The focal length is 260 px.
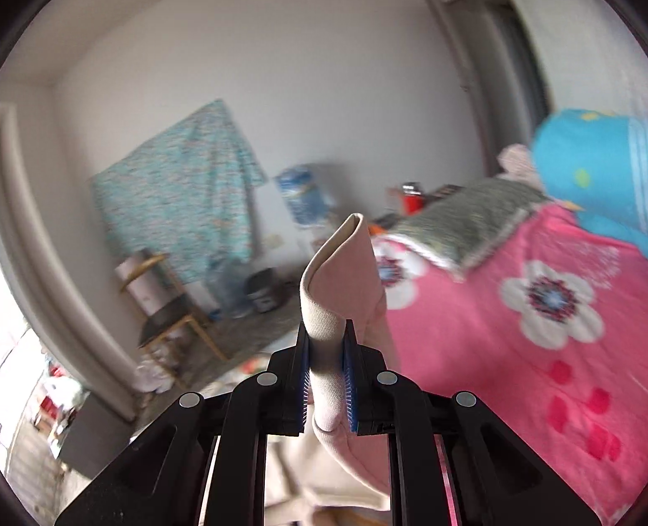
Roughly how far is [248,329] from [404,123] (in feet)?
6.186

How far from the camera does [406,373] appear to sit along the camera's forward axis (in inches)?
13.63

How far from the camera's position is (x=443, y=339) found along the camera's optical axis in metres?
0.367

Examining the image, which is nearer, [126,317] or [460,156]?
[126,317]

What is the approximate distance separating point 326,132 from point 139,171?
1.383m

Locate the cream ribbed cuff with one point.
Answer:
(333, 285)

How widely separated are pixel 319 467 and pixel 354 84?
2.025 metres

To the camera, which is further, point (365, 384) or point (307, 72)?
point (307, 72)

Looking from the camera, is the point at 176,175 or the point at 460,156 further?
the point at 460,156

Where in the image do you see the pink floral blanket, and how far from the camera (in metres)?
[529, 347], 0.275 metres

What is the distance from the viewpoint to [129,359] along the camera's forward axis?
1.275 m

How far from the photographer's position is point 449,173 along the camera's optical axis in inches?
76.78

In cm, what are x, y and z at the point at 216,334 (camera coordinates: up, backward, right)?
(-51.1, -167.4, -77.5)

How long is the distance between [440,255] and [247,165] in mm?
1515

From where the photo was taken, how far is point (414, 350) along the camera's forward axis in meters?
0.374

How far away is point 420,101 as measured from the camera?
5.347ft

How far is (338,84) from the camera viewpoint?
1507mm

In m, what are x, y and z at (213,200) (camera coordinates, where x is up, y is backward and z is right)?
(0.438, -1.648, -0.776)

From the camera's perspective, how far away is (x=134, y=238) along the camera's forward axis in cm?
155.1
